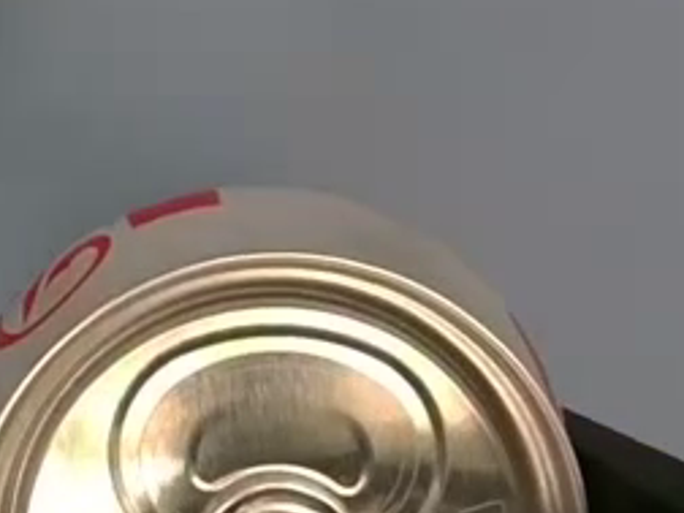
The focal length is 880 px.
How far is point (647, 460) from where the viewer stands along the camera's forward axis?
3.72 inches

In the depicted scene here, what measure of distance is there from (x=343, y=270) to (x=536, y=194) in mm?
144

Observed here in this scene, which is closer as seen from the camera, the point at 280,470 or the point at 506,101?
the point at 280,470

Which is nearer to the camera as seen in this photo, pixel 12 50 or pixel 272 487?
pixel 272 487

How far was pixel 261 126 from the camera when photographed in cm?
21.2

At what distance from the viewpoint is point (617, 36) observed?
0.23 meters

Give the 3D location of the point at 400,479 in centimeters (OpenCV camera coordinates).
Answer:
(0.5, 2.2, 8.9)

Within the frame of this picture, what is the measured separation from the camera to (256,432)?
0.281 feet

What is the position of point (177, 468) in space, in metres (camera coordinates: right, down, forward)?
(-0.016, 0.021, 0.084)

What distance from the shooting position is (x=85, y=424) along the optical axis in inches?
3.24

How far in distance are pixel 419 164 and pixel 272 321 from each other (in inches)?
5.42

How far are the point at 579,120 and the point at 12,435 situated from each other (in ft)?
0.58

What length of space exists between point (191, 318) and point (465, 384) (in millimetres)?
28

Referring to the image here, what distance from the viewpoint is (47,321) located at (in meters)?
0.09

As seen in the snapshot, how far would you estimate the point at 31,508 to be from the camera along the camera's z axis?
81mm

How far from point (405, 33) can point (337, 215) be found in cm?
13.4

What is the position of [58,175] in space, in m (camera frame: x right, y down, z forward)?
(-0.068, -0.020, 0.204)

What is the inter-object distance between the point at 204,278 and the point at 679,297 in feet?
0.56

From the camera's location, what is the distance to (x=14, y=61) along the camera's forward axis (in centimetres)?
20.2

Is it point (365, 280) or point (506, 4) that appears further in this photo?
point (506, 4)

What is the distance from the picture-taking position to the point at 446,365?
0.09 meters
